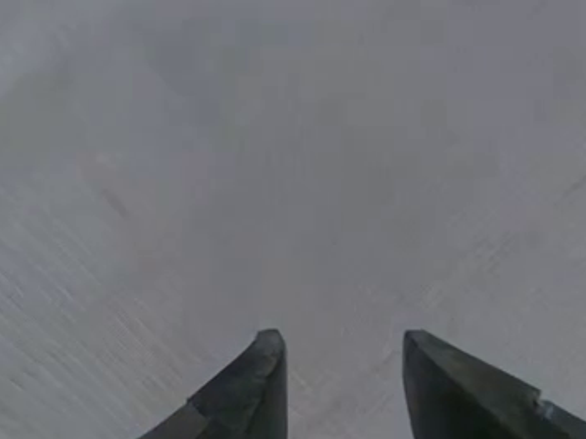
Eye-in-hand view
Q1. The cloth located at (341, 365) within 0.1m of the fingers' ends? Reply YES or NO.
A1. YES

